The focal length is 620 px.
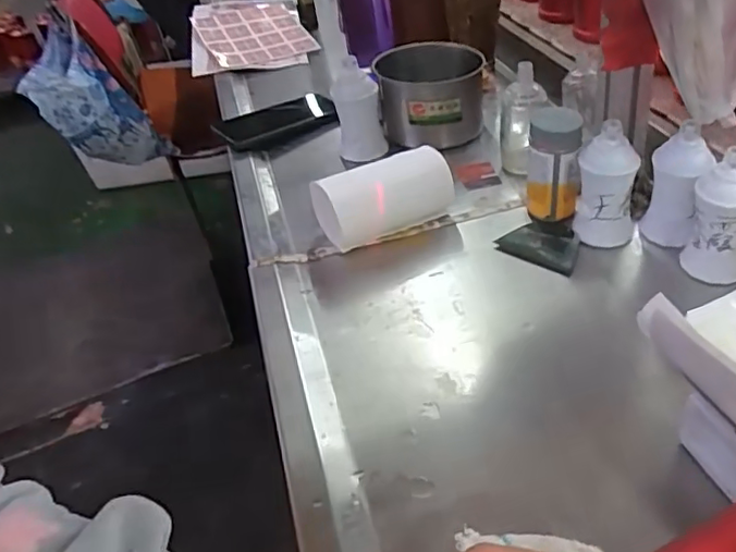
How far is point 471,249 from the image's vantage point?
0.61 meters

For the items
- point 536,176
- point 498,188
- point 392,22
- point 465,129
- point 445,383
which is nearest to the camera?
point 445,383

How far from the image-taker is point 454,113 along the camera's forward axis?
29.05 inches

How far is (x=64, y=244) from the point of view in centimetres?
211.2

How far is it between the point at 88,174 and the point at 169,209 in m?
0.44

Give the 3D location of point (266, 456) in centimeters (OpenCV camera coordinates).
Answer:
(-17.3, 32.2, 118.5)

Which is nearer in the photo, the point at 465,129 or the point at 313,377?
the point at 313,377

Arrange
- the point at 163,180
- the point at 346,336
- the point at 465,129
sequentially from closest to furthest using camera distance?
the point at 346,336, the point at 465,129, the point at 163,180

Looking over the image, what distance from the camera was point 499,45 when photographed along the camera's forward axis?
994mm

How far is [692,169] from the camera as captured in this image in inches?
20.06

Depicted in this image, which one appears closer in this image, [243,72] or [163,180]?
[243,72]

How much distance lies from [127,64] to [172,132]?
0.26 metres

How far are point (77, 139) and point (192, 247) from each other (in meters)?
0.55

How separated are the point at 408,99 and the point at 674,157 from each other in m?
0.33

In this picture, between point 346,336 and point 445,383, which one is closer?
point 445,383

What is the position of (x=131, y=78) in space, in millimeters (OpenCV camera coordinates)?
(-551, -475, 1597)

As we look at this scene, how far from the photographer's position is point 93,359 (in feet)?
5.04

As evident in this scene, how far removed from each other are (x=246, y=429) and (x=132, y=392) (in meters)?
0.28

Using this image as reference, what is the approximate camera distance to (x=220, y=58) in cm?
104.4

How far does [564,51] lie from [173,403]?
0.98 m

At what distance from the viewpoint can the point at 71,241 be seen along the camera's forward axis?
2116mm

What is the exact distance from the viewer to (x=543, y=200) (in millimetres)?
614

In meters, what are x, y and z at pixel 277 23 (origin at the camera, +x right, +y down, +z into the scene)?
(-0.155, -0.450, 1.135)
